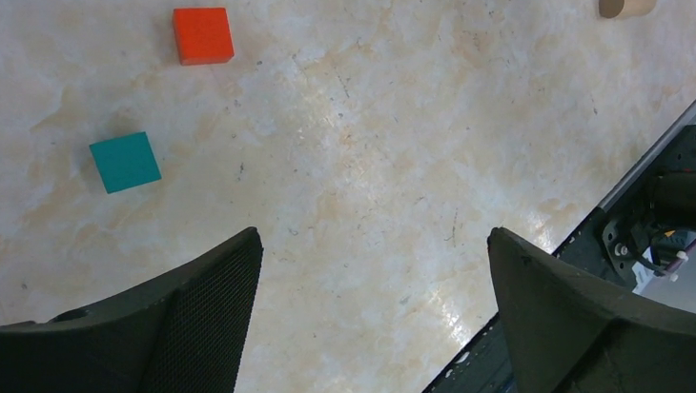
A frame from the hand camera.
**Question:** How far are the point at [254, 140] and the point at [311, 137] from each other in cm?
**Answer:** 3.7 cm

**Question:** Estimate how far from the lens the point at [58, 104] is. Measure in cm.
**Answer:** 21.4 cm

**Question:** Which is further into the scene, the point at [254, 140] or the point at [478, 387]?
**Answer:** the point at [478, 387]

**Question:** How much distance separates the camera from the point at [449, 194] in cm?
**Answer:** 32.1 cm

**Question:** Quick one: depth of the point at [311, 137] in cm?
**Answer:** 26.9 cm

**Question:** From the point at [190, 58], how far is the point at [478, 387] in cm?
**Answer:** 34.1 cm

